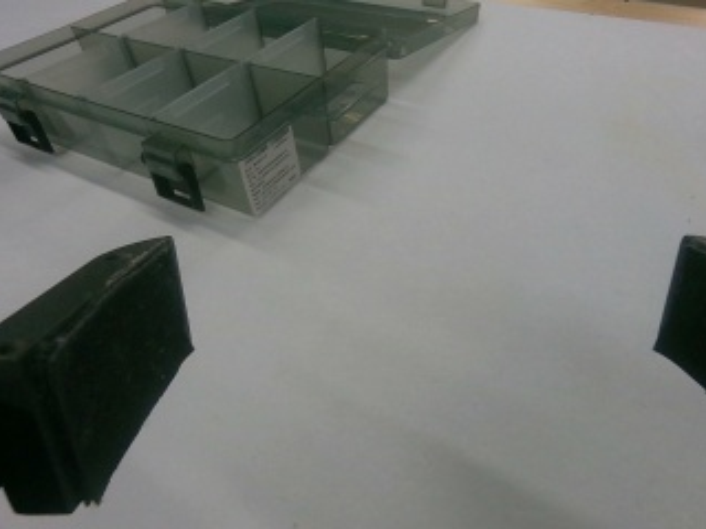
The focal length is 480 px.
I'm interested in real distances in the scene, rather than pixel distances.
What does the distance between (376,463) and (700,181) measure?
0.639 feet

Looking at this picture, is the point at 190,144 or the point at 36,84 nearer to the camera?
the point at 190,144

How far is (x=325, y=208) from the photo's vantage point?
227 millimetres

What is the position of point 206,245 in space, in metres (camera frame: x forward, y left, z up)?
(0.217, 0.064, 0.008)

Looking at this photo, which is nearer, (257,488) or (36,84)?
(257,488)

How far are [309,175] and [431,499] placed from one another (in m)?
0.167

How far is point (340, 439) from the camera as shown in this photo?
0.147 metres

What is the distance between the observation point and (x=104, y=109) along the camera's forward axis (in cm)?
22.5

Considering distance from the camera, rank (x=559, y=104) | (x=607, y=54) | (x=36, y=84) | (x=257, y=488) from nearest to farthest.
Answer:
(x=257, y=488)
(x=36, y=84)
(x=559, y=104)
(x=607, y=54)

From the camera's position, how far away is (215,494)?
0.141m

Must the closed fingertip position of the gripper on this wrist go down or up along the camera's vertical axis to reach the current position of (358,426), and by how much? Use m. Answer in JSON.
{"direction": "down", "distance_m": 0.044}

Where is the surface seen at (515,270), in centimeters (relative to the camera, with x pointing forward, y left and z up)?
(18.6, -6.5, -0.2)

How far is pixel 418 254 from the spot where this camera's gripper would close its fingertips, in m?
0.089

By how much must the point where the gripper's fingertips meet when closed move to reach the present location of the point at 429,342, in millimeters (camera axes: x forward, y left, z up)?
(57, -10, -21)

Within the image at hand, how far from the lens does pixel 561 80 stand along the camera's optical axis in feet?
0.951

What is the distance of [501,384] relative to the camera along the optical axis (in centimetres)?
15.3

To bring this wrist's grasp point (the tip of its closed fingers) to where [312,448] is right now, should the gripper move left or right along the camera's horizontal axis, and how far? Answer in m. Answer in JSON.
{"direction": "left", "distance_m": 0.030}

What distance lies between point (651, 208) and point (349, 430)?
0.531 ft

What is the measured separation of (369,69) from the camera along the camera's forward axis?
257 mm

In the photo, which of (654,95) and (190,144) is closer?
(190,144)

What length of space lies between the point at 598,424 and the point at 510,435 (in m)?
0.027

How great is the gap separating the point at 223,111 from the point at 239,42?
8.4cm

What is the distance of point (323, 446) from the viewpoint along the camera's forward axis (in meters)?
0.147

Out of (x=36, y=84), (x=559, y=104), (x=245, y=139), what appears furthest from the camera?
(x=559, y=104)

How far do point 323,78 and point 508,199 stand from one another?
10.4 centimetres

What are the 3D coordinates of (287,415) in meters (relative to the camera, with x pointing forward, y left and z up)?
(0.155, 0.020, -0.048)

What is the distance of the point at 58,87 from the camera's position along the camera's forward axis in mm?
272
